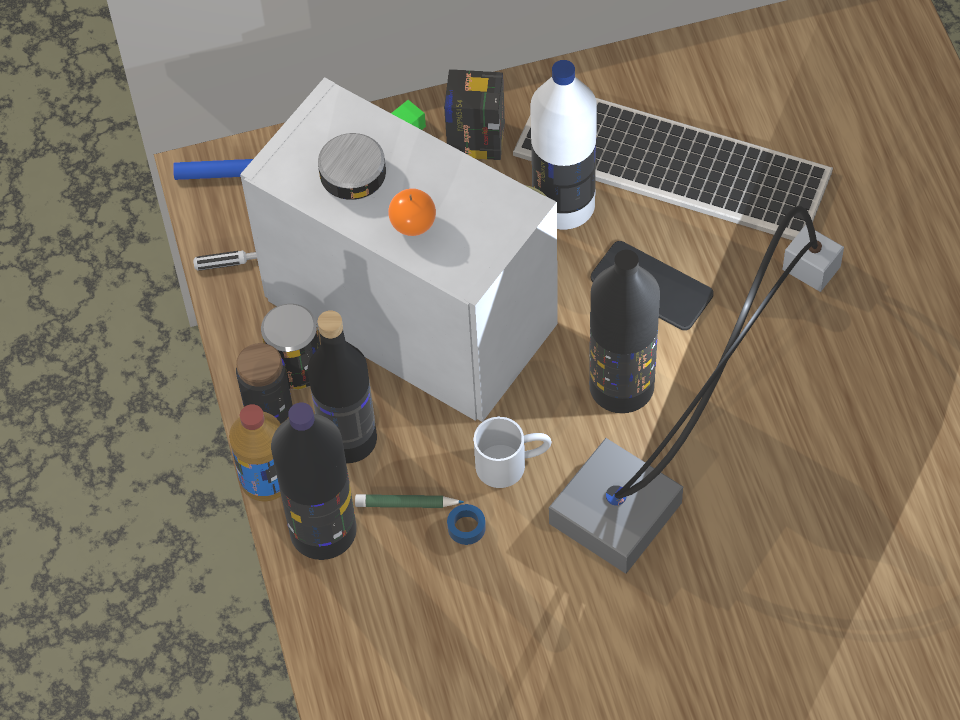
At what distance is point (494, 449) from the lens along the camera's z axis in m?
3.25

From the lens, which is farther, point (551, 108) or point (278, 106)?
point (278, 106)

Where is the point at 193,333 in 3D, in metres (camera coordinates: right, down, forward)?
(-0.511, -0.047, 4.372)

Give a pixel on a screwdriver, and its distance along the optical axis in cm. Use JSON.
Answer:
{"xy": [222, 260], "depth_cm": 340.4}

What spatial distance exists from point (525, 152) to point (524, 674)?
0.80 metres

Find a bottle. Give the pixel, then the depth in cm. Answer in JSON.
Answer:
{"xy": [343, 388], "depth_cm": 309.1}

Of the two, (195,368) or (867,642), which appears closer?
(867,642)

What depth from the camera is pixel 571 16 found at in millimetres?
3922

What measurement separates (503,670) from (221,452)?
1267mm

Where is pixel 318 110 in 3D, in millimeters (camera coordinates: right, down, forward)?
(-210, -324, 3186)

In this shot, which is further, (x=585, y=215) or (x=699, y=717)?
(x=585, y=215)

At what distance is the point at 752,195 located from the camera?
3432mm

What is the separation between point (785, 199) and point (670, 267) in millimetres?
196

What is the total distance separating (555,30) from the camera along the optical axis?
394.2cm

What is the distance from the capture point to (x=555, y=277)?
324.7cm

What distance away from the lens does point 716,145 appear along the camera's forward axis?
136.89 inches

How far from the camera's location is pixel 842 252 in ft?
10.99

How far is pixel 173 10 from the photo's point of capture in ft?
11.96

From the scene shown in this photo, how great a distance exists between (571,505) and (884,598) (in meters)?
0.42
